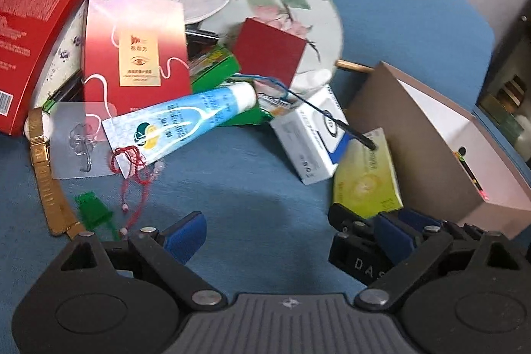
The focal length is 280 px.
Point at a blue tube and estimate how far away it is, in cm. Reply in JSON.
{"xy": [158, 129], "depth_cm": 20.3}
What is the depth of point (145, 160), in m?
0.194
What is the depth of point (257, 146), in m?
0.294
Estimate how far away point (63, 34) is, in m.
0.168
